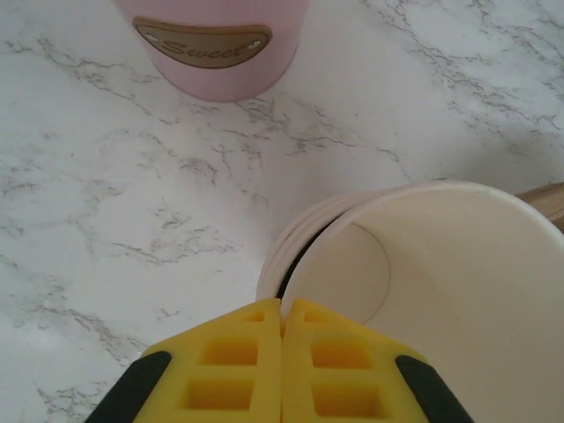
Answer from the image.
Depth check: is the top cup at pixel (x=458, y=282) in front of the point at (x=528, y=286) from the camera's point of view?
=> no
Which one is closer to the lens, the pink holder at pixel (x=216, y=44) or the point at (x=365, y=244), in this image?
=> the pink holder at pixel (x=216, y=44)
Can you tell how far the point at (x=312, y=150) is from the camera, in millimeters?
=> 241 millimeters
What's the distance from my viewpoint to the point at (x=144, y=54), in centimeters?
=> 22.9 centimeters
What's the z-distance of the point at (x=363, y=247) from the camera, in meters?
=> 0.176 meters
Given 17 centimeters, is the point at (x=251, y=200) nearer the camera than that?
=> no
